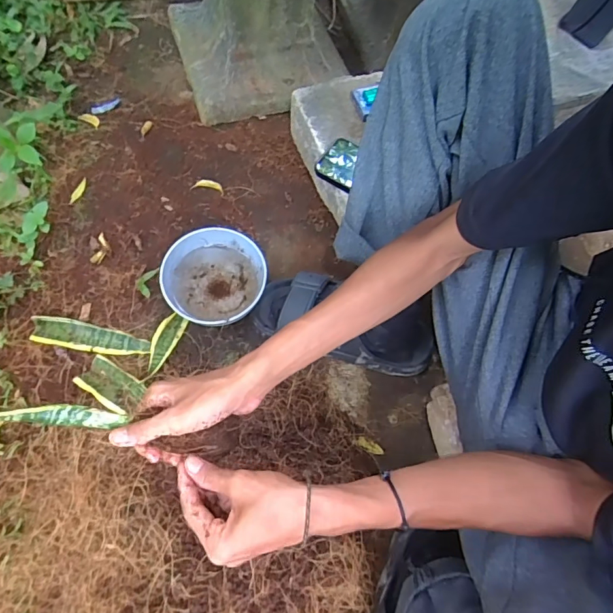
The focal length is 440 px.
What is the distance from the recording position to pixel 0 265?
0.683m

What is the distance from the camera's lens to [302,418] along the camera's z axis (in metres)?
0.571

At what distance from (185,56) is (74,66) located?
0.722ft

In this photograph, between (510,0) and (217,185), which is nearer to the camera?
(510,0)

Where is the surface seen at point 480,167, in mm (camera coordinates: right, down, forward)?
(158, -126, 398)

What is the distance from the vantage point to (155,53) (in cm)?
89.7

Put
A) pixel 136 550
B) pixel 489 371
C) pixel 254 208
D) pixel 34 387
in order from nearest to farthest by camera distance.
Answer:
1. pixel 489 371
2. pixel 136 550
3. pixel 34 387
4. pixel 254 208

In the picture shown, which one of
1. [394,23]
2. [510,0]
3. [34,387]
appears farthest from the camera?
[394,23]

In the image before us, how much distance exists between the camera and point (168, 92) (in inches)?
33.42

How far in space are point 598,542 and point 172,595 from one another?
0.442 m

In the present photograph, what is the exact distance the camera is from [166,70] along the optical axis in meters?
0.873

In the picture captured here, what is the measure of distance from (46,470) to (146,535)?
16.0 centimetres

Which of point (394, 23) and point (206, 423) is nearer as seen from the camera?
point (206, 423)

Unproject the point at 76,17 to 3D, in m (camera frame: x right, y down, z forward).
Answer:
(-0.482, -0.605, 0.916)

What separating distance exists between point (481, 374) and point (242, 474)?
0.259m

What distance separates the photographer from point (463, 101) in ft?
1.178

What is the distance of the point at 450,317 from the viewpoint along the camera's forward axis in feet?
1.610

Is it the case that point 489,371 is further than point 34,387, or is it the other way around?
point 34,387

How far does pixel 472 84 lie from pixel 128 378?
0.542m

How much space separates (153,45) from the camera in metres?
0.909

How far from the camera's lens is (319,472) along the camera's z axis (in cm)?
55.1

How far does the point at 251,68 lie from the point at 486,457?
0.765 meters

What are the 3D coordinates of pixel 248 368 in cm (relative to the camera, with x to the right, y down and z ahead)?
(-4.9, 5.3, 36.8)
